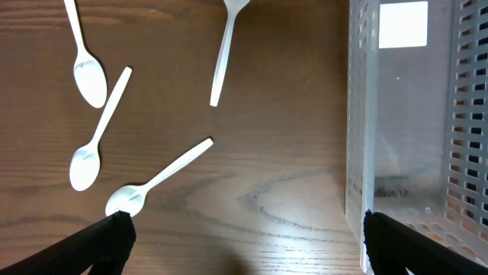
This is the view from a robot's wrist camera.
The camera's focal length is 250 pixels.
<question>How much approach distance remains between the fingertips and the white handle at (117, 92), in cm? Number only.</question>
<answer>21.6</answer>
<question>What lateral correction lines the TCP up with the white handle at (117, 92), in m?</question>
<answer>left 0.152</answer>
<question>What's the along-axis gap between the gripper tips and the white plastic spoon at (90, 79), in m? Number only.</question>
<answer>0.222</answer>
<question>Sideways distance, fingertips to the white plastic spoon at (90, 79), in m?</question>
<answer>left 0.185</answer>
